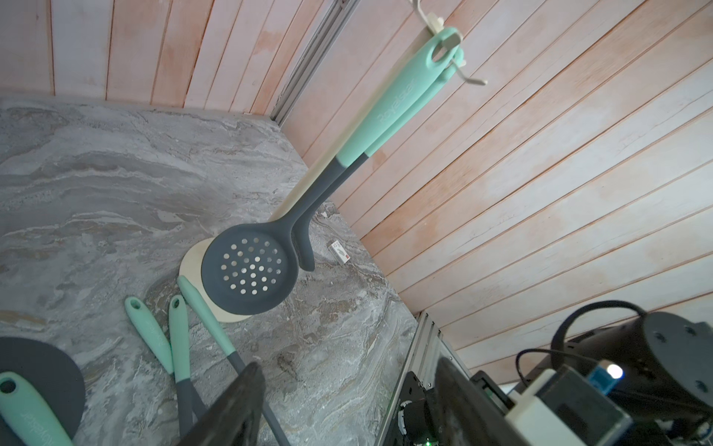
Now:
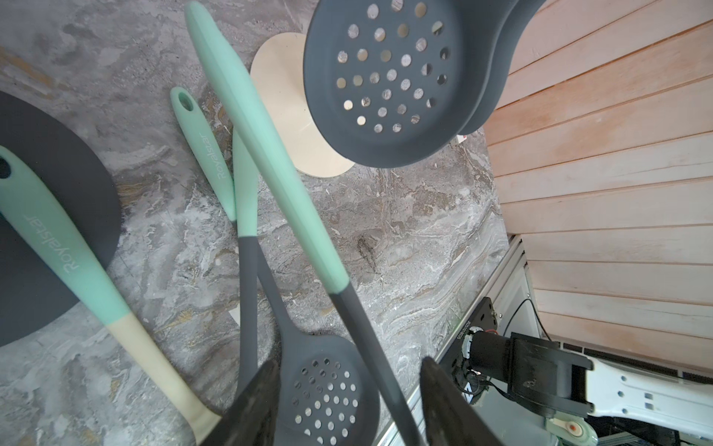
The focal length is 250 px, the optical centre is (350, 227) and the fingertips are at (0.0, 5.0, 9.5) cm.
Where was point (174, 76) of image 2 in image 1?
[126, 290]
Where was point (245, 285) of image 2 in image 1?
[183, 422]
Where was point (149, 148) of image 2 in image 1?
[108, 341]
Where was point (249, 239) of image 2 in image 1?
[184, 383]
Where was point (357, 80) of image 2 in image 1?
[235, 274]
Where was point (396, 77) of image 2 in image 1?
[255, 267]
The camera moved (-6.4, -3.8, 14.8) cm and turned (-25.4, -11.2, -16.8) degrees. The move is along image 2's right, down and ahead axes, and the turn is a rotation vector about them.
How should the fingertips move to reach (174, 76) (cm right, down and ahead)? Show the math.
Match in image 1: (126, 290)
Lens distortion: small, but non-square pixels can throw off triangulation
Estimated depth ≈ 19.3 cm
Right of the camera ≈ -13.6 cm
Down from the camera ≈ -11.0 cm
Offset = (right, down, depth) - fingertips = (-13.6, -11.0, 19.3) - (0.0, 5.0, 9.5) = (-13.6, -16.0, 9.8) cm
Would the fingertips close on that exact spot? no
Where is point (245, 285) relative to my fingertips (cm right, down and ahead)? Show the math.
Match in image 1: (183, 422)
Lens distortion: small, but non-square pixels can throw off triangulation
Estimated depth ≈ 20.5 cm
Right of the camera ≈ -8.6 cm
Down from the camera ≈ 4.4 cm
Offset = (right, down, depth) - fingertips = (-8.6, 4.4, 20.5) - (0.0, 5.0, 9.5) = (-8.6, -0.6, 11.0) cm
Would the fingertips close on that exact spot? no
